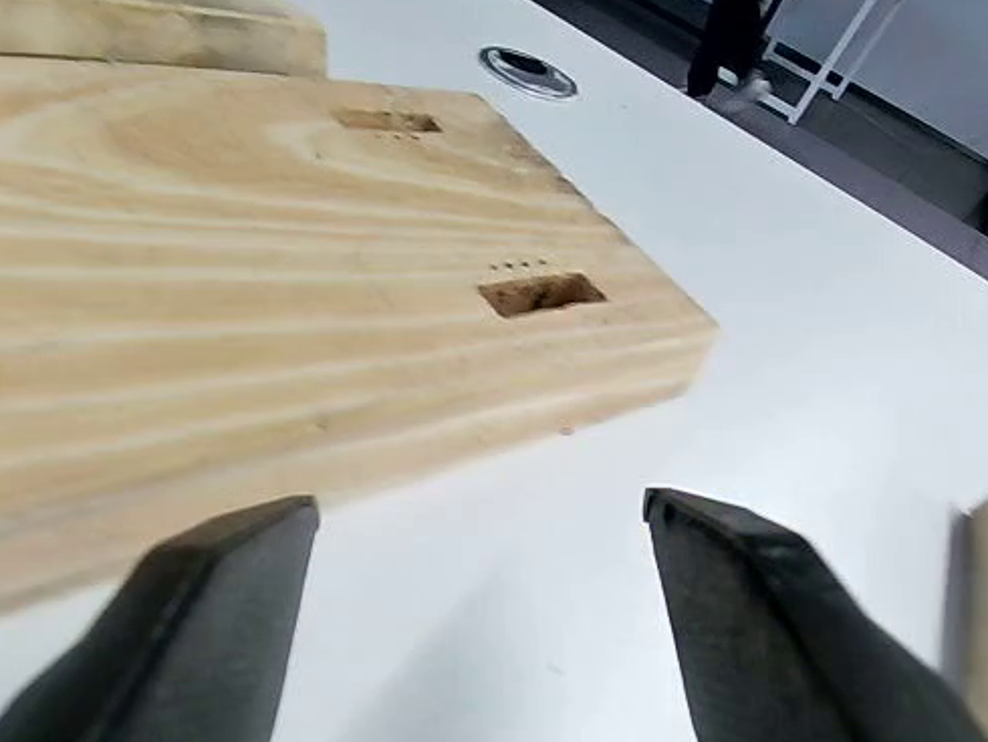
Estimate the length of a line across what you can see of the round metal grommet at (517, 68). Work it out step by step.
Actual span ≈ 5.3 cm
Edge pixels: (481, 50), (573, 96)
Apparent span = √((573 − 481)² + (96 − 50)²) = 103 px
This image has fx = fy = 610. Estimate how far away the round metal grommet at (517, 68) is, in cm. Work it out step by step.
Distance = focal length × actual span / apparent span = 610 × 5.3 / 103 = 31.4 cm
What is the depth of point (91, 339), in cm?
11.0
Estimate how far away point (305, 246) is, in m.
0.145
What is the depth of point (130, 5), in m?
0.172
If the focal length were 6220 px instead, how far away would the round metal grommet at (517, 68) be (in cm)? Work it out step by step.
Distance = focal length × actual span / apparent span = 6220 × 5.3 / 103 = 320.1 cm
